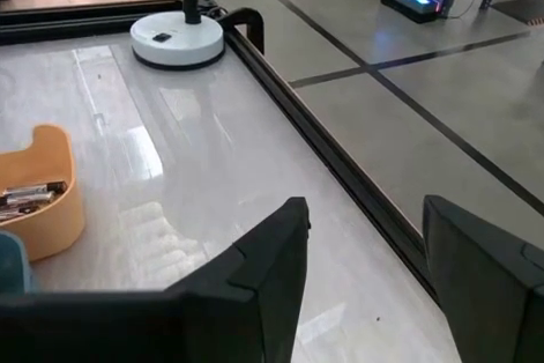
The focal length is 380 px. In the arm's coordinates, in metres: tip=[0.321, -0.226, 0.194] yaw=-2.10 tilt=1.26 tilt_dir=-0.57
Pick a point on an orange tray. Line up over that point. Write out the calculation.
Orange tray: at (49, 229)
Going straight down, the gripper lands: below the picture
Error right in the picture: about -0.195 m
Error up in the picture: about 0.099 m
Picture right, in the arm's axes = (cos(yaw), sin(yaw)) = (cos(-2.10), sin(-2.10)) = (-0.505, -0.863)
Picture up, in the arm's axes = (-sin(yaw), cos(yaw)) = (0.863, -0.505)
Move = error right * picture right + error up * picture up = -0.195 * (-0.505, -0.863) + 0.099 * (0.863, -0.505) = (0.184, 0.118) m
Goal = tip + move = (0.321, -0.226) + (0.184, 0.118) = (0.505, -0.108) m
Distance to move = sqrt(0.184^2 + 0.118^2) = 0.219 m
Lined up already (within 0.02 m)? 0.219 >= 0.02, so no
